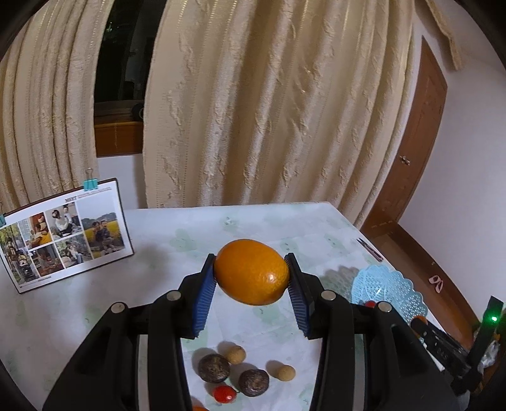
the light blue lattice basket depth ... 13.1 inches.
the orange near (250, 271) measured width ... 1.6 inches.
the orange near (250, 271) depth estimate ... 3.6 inches.
